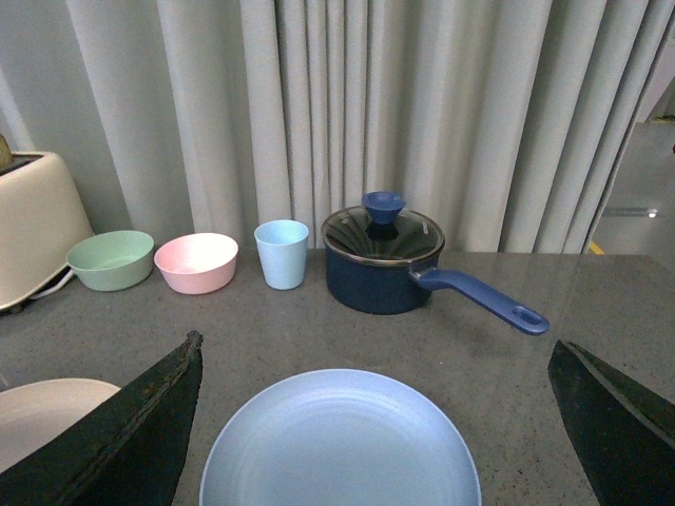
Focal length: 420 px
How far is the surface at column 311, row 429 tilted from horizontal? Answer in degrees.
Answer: 7 deg
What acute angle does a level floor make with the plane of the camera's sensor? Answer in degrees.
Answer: 61 deg
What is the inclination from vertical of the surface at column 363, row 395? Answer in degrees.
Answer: 49 deg
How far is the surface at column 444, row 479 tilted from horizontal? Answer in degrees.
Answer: 21 deg
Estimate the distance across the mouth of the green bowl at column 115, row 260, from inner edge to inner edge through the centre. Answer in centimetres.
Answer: 10.8 centimeters
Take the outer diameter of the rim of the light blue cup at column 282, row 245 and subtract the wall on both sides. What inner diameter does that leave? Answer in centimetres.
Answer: 7.1 centimeters
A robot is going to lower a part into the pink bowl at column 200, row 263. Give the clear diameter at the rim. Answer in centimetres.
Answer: 11.1 centimeters
